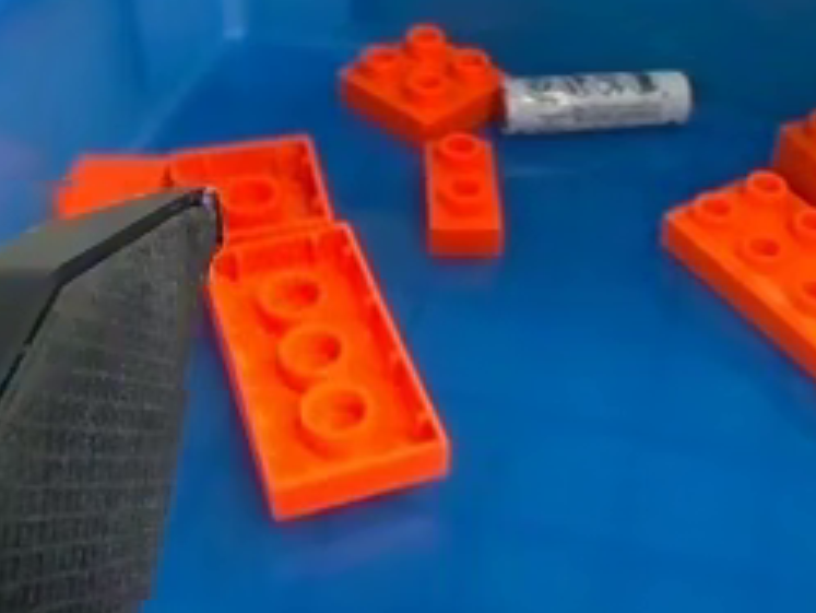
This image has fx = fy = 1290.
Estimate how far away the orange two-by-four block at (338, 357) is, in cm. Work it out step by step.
True size ≈ 3.0 cm
Edges: (233, 390), (396, 340)
Apparent size = √((396 − 233)² + (390 − 340)²) = 170 px
Depth = focal length × true size ÷ apparent size = 1290 × 3.0 ÷ 170 = 22.8 cm
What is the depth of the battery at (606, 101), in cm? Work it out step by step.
True size ≈ 4.4 cm
Edges: (504, 108), (691, 96)
Apparent size = √((691 − 504)² + (108 − 96)²) = 187 px
Depth = focal length × true size ÷ apparent size = 1290 × 4.4 ÷ 187 = 30.4 cm
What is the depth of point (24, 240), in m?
0.083
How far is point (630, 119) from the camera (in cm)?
30.1
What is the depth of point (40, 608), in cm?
6.8
